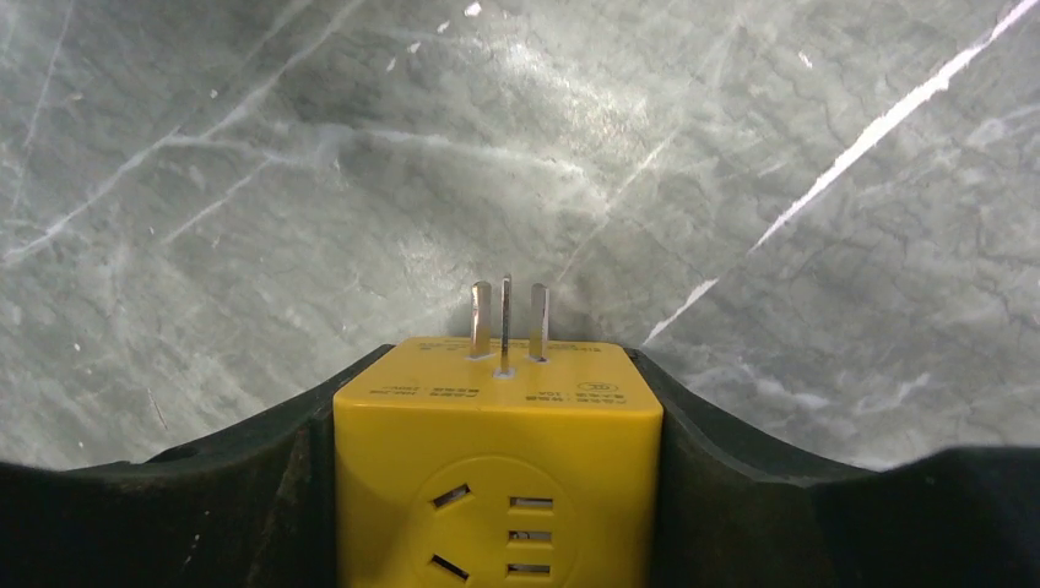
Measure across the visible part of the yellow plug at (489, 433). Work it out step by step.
Actual size: about 5.7 cm
Endpoints: (335, 433), (659, 433)
Size in pixels = 659 - 335 = 324 px
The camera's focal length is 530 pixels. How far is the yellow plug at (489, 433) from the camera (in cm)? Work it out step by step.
Depth = focal length * actual size / size in pixels = 530 * 5.7 / 324 = 9.3 cm
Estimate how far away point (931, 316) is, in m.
0.131
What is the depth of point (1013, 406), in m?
0.130
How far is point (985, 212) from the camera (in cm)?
12.5
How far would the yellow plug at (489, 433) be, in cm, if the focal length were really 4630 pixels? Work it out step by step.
Depth = focal length * actual size / size in pixels = 4630 * 5.7 / 324 = 81.5 cm
